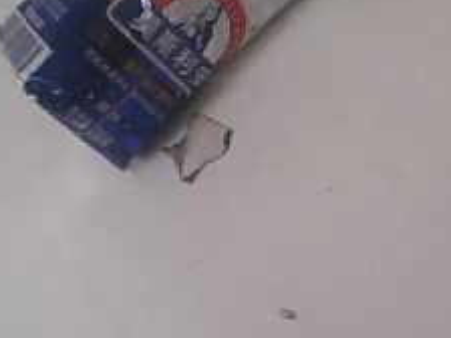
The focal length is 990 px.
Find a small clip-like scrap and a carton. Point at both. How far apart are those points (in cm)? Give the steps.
Small clip-like scrap: at (202, 149), depth: about 30.2 cm
Carton: at (168, 13), depth: about 28.2 cm
Difference across the image: about 3.9 cm
Depth difference = 30.2 - 28.2 = 2.0 cm
Straight-line distance = sqrt(difference across the image^2 + depth difference^2) = sqrt(3.9^2 + 2.0^2) = 4.4 cm
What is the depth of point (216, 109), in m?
0.308
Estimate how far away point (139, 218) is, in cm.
30.3
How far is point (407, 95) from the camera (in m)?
0.271
